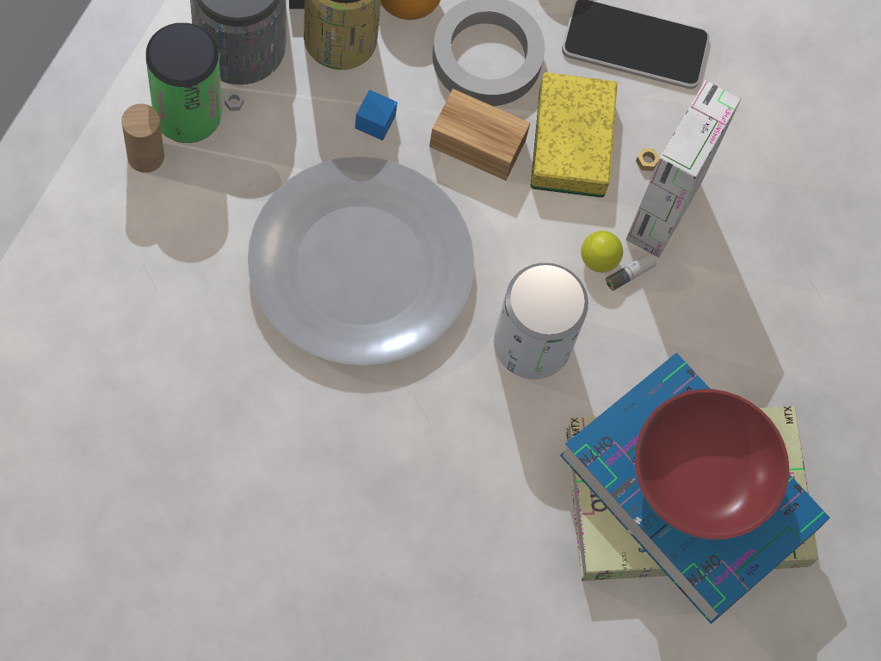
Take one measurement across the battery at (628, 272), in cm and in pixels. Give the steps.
Actual size ≈ 5.3 cm
Opposite edges: (607, 285), (653, 258)
Size in the image = √((653 - 607)² + (285 - 258)²) = 53 px
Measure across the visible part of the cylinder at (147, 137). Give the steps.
Actual size ≈ 3.3 cm
Opposite edges: (125, 141), (161, 135)
Size in the image = √((161 - 125)² + (141 - 135)²) = 36 px
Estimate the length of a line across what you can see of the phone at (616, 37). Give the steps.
Actual size ≈ 14.0 cm
Opposite edges: (568, 25), (704, 61)
Size in the image = √((704 - 568)² + (61 - 25)²) = 141 px
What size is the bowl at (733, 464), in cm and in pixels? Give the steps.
Actual size ≈ 13.3 cm
Opposite edges: (635, 464), (788, 464)
Size in the image = 788 - 635 = 153 px
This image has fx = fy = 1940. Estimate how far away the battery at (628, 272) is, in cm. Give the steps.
Depth = focal length × actual size / size in the image = 1940 × 5.3 / 53 = 194.0 cm
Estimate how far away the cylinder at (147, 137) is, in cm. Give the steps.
Depth = focal length × actual size / size in the image = 1940 × 3.3 / 36 = 177.8 cm
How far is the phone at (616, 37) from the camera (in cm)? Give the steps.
Depth = focal length × actual size / size in the image = 1940 × 14.0 / 141 = 192.6 cm
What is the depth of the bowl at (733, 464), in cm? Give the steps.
Depth = focal length × actual size / size in the image = 1940 × 13.3 / 153 = 168.6 cm
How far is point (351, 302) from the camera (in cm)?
181.4
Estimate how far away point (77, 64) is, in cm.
188.6
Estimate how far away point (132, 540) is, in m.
1.720
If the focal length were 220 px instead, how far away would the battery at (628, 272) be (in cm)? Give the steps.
Depth = focal length × actual size / size in the image = 220 × 5.3 / 53 = 22.0 cm
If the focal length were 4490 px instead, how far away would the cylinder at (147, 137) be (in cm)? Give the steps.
Depth = focal length × actual size / size in the image = 4490 × 3.3 / 36 = 411.6 cm
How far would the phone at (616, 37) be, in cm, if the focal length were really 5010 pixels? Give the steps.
Depth = focal length × actual size / size in the image = 5010 × 14.0 / 141 = 497.4 cm
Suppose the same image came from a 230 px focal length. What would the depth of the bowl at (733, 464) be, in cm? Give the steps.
Depth = focal length × actual size / size in the image = 230 × 13.3 / 153 = 20.0 cm
